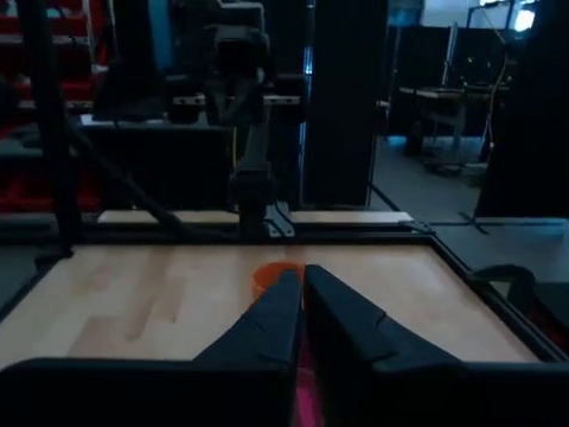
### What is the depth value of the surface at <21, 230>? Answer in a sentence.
The depth of the surface at <21, 230> is 30.4 inches.

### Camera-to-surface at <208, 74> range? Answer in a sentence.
The distance from the camera to the surface at <208, 74> is 20.0 inches.

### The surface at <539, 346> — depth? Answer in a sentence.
The distance between the camera and the surface at <539, 346> comes out to 20.1 inches.

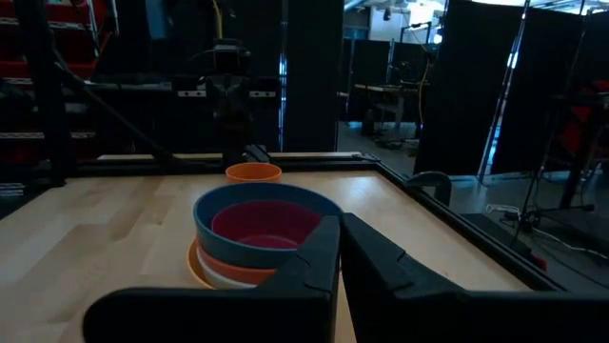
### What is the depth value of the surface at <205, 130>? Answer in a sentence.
The depth of the surface at <205, 130> is 45.4 inches.

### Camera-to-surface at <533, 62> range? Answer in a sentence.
The distance from the camera to the surface at <533, 62> is 134.6 inches.

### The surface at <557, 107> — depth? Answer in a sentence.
The distance between the camera and the surface at <557, 107> comes out to 96.8 inches.

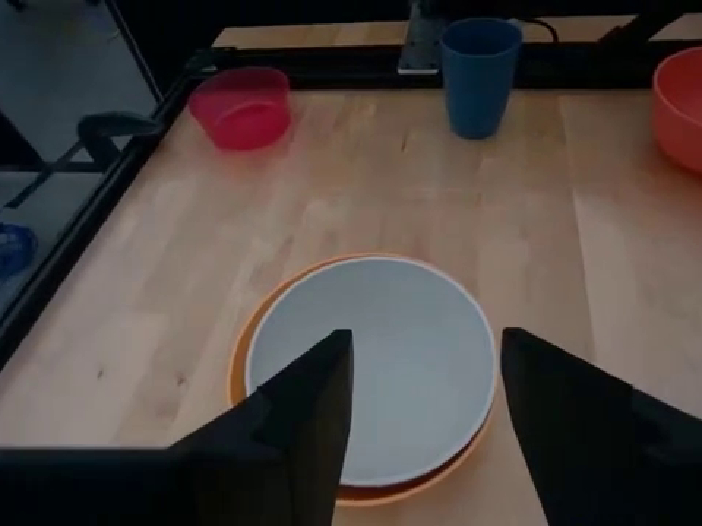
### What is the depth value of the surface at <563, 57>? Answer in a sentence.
The depth of the surface at <563, 57> is 22.4 inches.

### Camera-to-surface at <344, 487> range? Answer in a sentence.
The distance from the camera to the surface at <344, 487> is 9.7 inches.

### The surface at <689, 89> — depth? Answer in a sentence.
The distance between the camera and the surface at <689, 89> comes out to 18.3 inches.

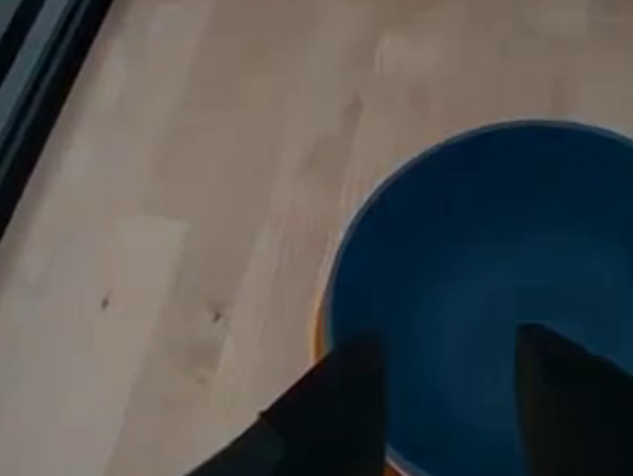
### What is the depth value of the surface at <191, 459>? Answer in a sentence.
The depth of the surface at <191, 459> is 14.7 inches.

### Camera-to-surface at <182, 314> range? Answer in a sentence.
The distance from the camera to the surface at <182, 314> is 16.2 inches.

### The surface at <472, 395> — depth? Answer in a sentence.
The distance between the camera and the surface at <472, 395> comes out to 11.6 inches.

